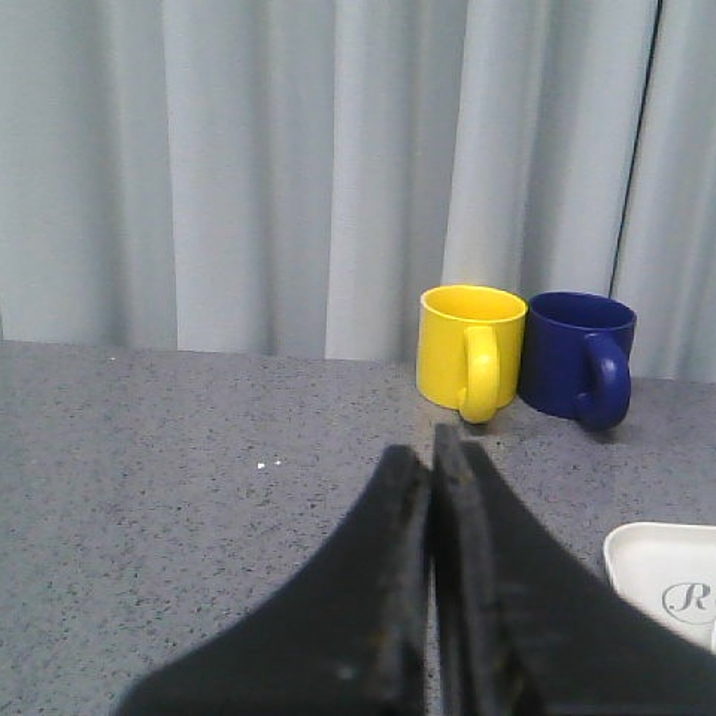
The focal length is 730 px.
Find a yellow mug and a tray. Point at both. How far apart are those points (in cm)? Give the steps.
Yellow mug: at (473, 324), depth: about 57.1 cm
Tray: at (674, 570), depth: about 42.9 cm
Gap in the image plane: about 18.0 cm
Depth gap = 57.1 - 42.9 = 14.2 cm
Total distance = sqrt(gap in the image plane^2 + depth gap^2) = sqrt(18.0^2 + 14.2^2) = 22.9 cm
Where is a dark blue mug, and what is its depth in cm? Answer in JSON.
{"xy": [579, 334], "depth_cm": 57.0}
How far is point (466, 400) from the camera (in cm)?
56.3
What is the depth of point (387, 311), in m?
0.673
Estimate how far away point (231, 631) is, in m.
0.066
